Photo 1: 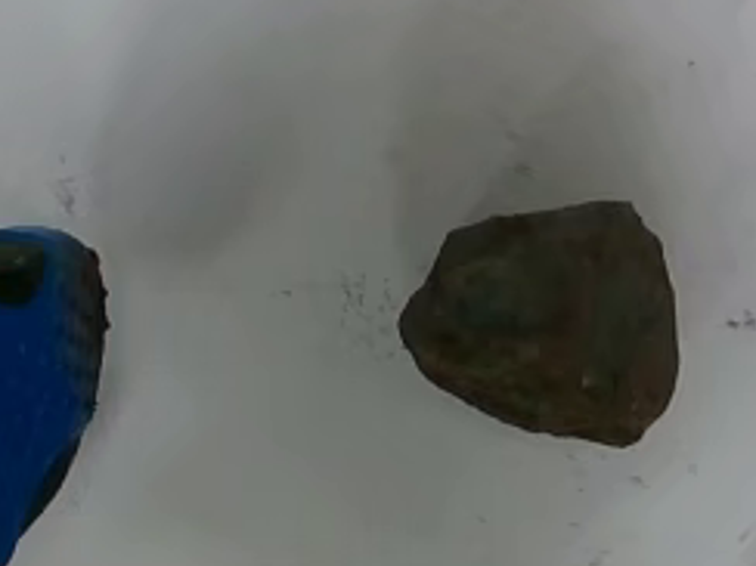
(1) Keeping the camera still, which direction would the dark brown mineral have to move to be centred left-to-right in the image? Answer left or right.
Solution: left
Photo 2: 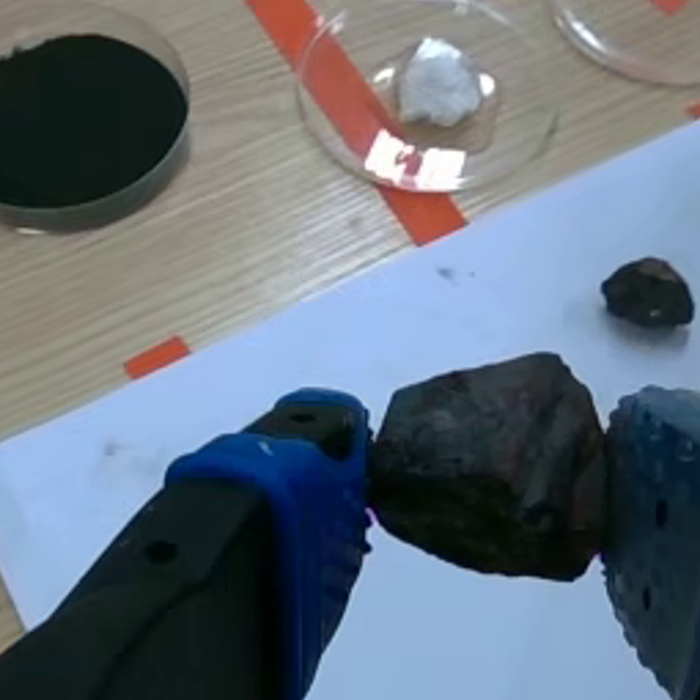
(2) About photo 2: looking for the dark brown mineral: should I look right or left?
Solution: right
